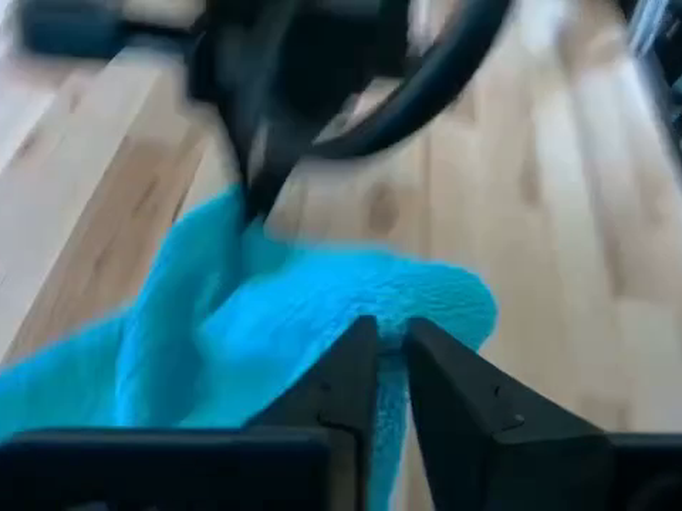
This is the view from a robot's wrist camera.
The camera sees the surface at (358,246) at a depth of 24.9 centimeters.
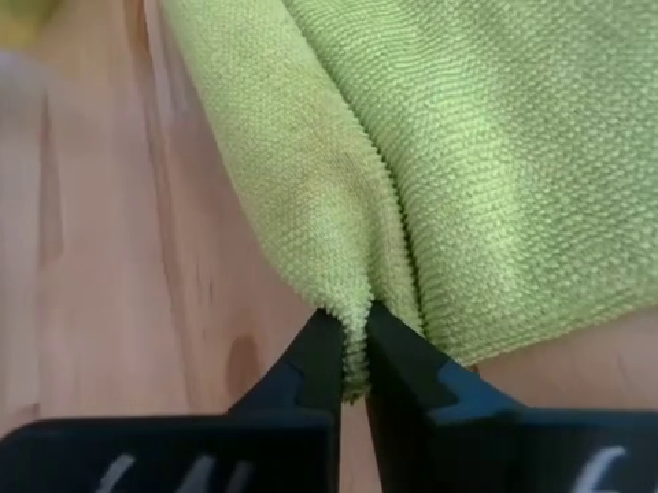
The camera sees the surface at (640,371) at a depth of 8.0 centimeters.
